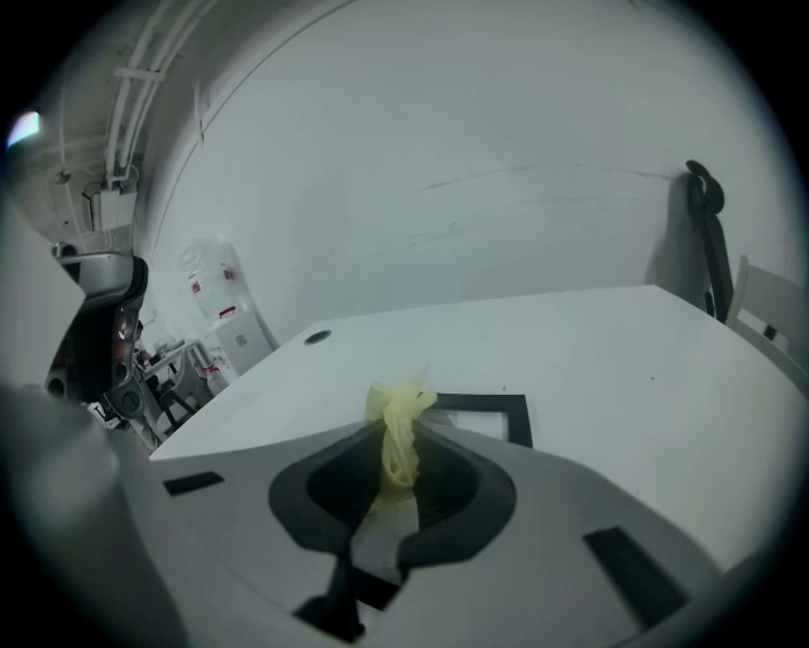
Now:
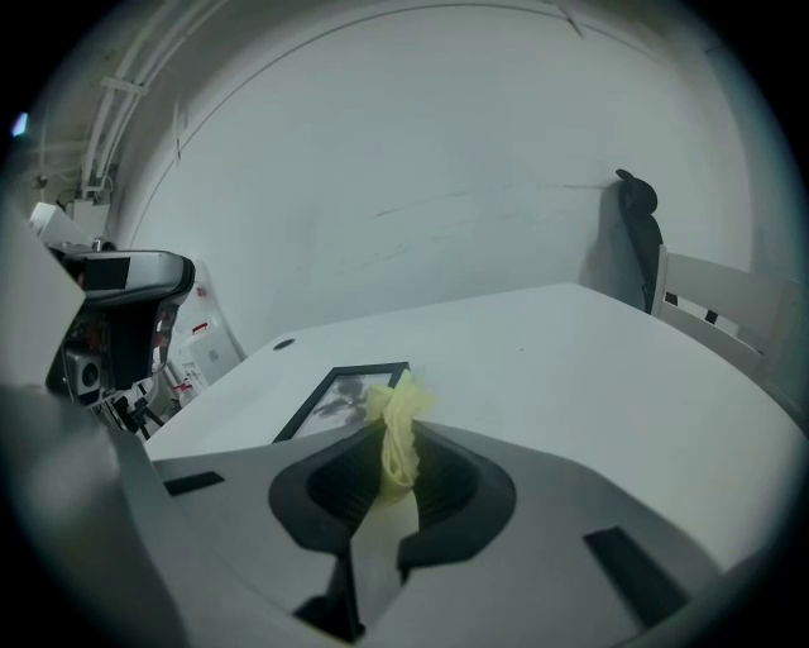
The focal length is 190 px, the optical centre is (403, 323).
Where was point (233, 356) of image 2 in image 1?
[262, 341]
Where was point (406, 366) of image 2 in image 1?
[522, 400]
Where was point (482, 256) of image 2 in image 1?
[548, 242]
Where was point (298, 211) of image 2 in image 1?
[334, 185]
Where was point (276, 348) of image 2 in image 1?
[308, 341]
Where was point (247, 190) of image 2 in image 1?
[275, 164]
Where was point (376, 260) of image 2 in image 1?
[424, 240]
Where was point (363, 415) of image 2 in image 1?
hidden
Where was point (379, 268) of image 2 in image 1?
[428, 251]
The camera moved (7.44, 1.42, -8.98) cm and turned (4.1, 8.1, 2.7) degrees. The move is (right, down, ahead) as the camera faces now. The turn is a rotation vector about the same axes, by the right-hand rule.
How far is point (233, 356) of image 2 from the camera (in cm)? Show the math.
Same point in image 1: (262, 341)
Lens distortion: too large to triangulate
Depth: about 97.3 cm
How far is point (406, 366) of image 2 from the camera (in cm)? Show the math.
Same point in image 1: (522, 400)
Lens distortion: too large to triangulate
Depth: about 22.8 cm
